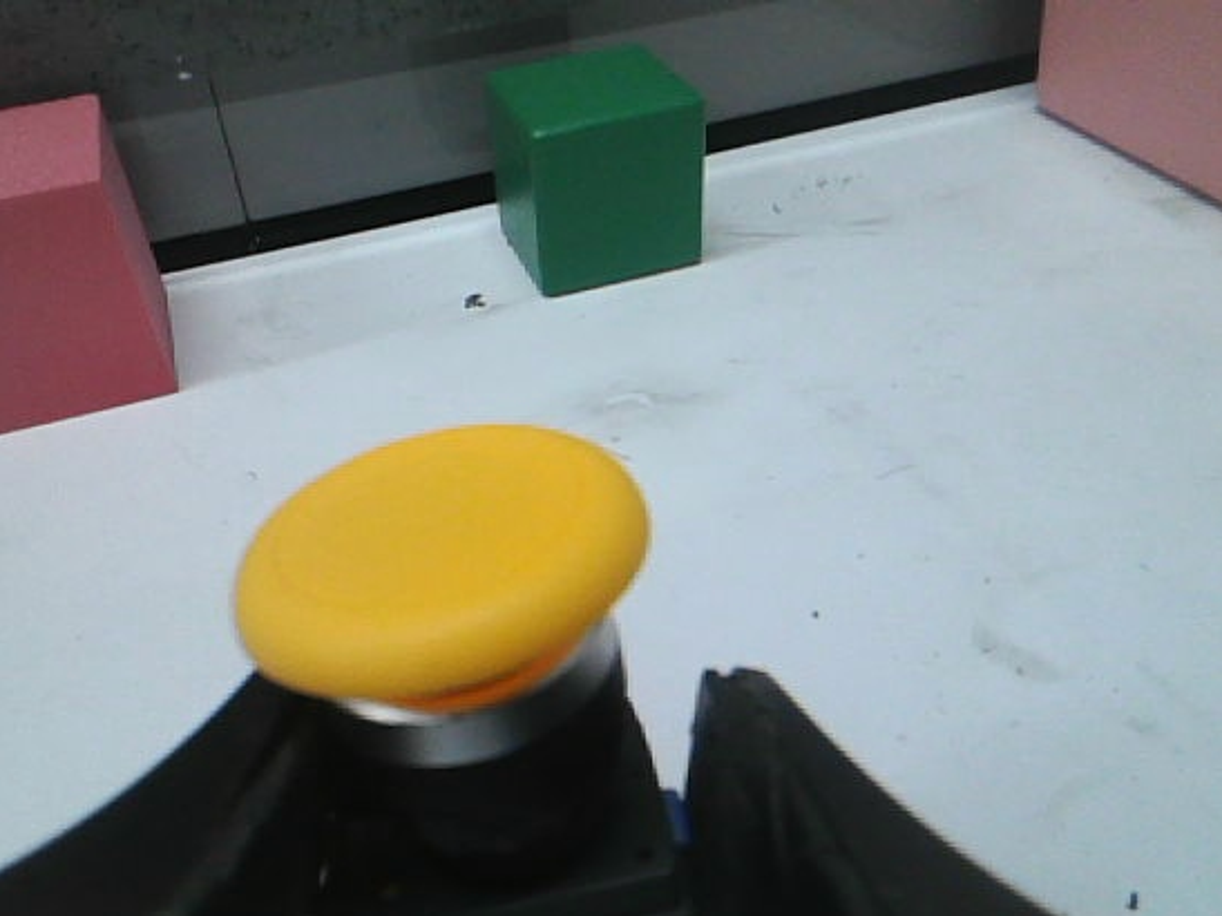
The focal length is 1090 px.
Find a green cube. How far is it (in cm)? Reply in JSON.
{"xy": [599, 132], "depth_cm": 28.2}
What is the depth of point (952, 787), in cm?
18.0
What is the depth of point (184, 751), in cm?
9.3
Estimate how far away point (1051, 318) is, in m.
0.281
